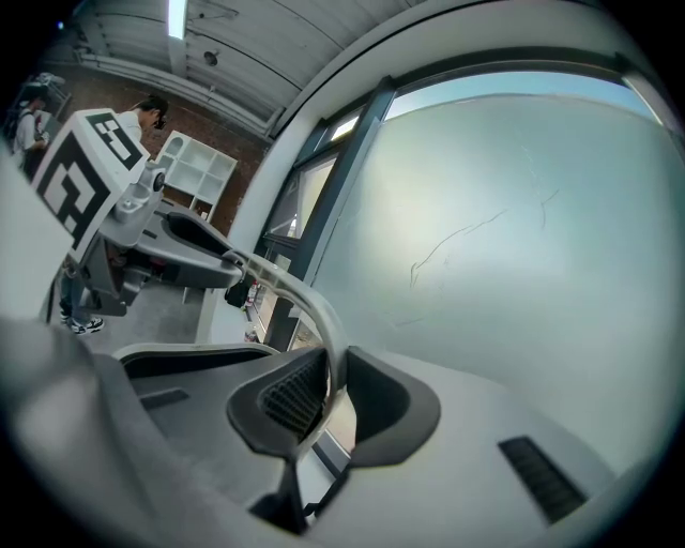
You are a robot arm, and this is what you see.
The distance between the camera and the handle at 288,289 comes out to 4.5 inches.
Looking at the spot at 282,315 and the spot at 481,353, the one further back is the spot at 282,315.
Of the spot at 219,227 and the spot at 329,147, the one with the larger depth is the spot at 219,227.
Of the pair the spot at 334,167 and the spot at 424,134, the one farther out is the spot at 334,167.
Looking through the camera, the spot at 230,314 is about 45.2 inches away.
